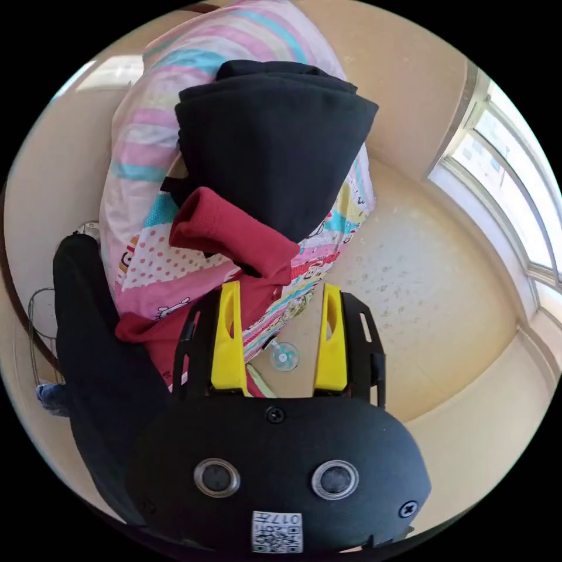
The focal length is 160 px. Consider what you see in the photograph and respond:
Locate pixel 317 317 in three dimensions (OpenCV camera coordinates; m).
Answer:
(0.372, 0.357, 1.820)

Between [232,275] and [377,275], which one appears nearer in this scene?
[232,275]

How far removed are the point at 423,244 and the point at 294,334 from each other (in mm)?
1741

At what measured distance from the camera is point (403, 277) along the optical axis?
4.208 ft

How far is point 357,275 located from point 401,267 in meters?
0.426

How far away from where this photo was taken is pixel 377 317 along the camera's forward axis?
146.7 centimetres

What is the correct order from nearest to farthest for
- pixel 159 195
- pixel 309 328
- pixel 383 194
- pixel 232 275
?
pixel 159 195 → pixel 232 275 → pixel 383 194 → pixel 309 328

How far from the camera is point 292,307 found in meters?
1.502

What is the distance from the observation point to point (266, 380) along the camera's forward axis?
8.318ft

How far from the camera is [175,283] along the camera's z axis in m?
0.278

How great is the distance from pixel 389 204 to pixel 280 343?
189.2cm

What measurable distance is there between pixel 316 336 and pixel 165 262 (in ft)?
6.095

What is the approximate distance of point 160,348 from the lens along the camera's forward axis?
338 millimetres

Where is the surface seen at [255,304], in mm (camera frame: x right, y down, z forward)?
(-128, 82, 711)

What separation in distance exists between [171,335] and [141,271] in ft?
0.598

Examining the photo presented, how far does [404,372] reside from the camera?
4.549 ft

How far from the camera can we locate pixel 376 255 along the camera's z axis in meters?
1.378

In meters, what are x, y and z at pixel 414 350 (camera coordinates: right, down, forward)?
(1.342, 0.664, 1.305)

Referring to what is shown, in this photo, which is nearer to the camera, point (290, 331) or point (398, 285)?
point (398, 285)

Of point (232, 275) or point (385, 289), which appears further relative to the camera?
point (385, 289)

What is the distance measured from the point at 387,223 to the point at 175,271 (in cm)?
159.7

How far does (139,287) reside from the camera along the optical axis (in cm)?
21.1

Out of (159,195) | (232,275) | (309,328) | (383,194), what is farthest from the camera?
(309,328)
